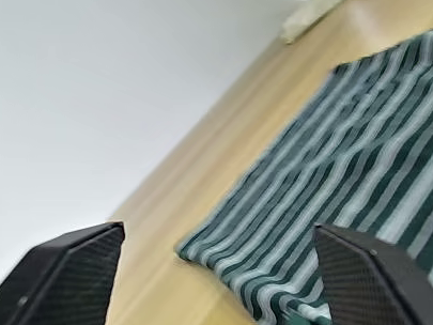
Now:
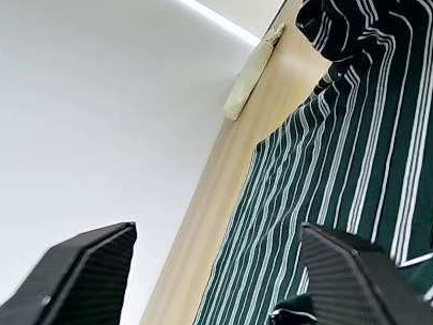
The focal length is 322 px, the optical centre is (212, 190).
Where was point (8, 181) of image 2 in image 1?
[42, 5]
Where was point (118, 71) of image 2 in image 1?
out of view
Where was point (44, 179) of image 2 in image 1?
[80, 21]
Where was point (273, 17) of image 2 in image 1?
out of view
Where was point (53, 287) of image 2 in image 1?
on the gripper
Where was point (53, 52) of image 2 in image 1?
out of view
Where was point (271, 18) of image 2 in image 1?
out of view
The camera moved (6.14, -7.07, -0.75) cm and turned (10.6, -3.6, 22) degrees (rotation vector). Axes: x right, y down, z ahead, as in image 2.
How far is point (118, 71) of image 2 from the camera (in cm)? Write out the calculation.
Same point in image 1: out of view, so can't triangulate
Depth ≈ 79.5 cm
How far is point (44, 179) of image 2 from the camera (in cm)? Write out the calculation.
Same point in image 1: (80, 21)
Lens distortion: small
Corrected for the turn = (80, 21) rotated by (-10.6, 3.6, -22) degrees = (72, 144)
Parallax in y = 144 − 179 = -35 px
Pixels from centre = 144 − 190 = -46 px
Depth = (focal length × move down − pixels from centre × move ahead) / parallax = (322 × (-7.07) − (-46) × (-0.75)) / (-35) = (-2276.54 − 34.5) / (-35) = -2311.04 / (-35) = 66.0 cm
